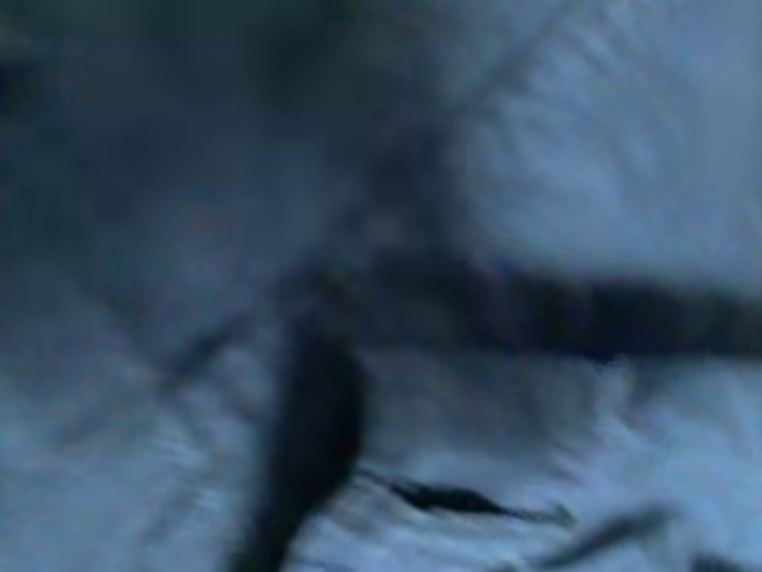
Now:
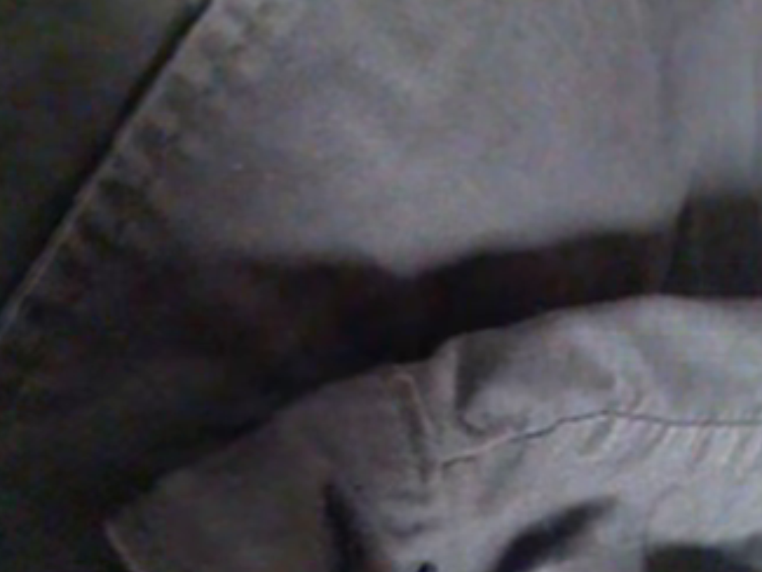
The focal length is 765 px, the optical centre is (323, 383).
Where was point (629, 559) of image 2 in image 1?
[685, 555]
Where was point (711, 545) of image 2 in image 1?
[740, 563]
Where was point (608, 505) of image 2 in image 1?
[687, 514]
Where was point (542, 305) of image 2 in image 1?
[658, 346]
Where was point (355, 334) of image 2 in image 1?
[535, 327]
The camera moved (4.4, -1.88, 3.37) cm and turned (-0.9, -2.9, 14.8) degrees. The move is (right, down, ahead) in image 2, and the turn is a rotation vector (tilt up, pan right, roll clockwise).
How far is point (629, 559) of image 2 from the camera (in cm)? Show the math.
In image 1: (685, 555)
Lens distortion: small
With the camera's turn undone = (685, 555) rotated by (0.9, 2.9, -14.8) degrees = (764, 442)
Parallax in x = 764 - 629 = 135 px
Pixels from centre = 764 - 323 = 441 px
Depth = (focal length × move right - pixels from centre × move ahead) / parallax = (765 × 4.4 - 441 × 3.37) / 135 = (3366 - 1486.17) / 135 = 1879.83 / 135 = 13.9 cm
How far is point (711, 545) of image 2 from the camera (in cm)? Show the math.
In image 1: (740, 563)
Lens distortion: small
With the camera's turn undone = (740, 563) rotated by (0.9, 2.9, -14.8) degrees = (822, 435)
Parallax in x = 822 - 711 = 111 px
Pixels from centre = 822 - 323 = 499 px
Depth = (focal length × move right - pixels from centre × move ahead) / parallax = (765 × 4.4 - 499 × 3.37) / 111 = (3366 - 1681.63) / 111 = 1684.37 / 111 = 15.2 cm
